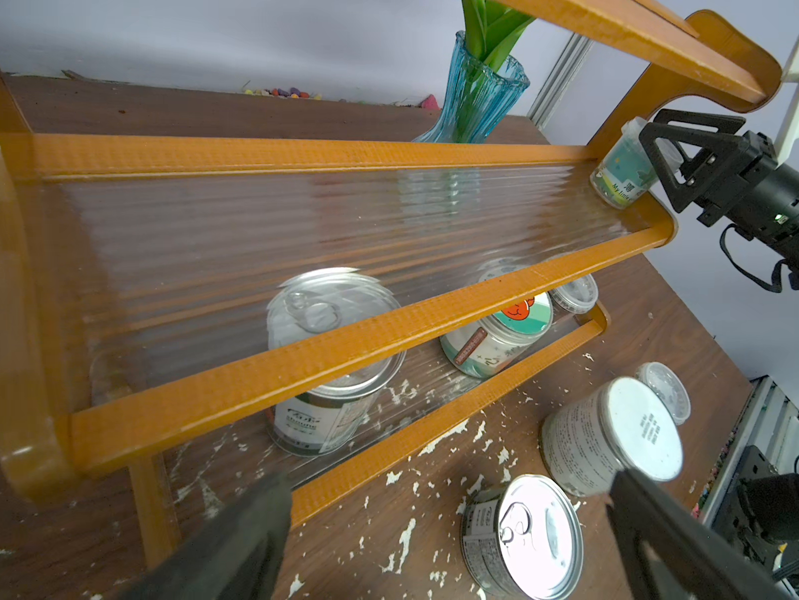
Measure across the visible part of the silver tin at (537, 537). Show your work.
Actual size ≈ 9.2 cm
Edges: (462, 537), (582, 537)
Size in the image = 582 − 462 = 120 px
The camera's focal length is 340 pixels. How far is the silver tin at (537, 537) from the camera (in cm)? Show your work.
Distance = focal length × actual size / size in the image = 340 × 9.2 / 120 = 26.1 cm
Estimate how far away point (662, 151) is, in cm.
31.3
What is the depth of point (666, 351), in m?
0.545
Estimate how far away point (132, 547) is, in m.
0.202
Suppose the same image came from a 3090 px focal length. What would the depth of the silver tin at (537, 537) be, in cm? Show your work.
Distance = focal length × actual size / size in the image = 3090 × 9.2 / 120 = 236.9 cm
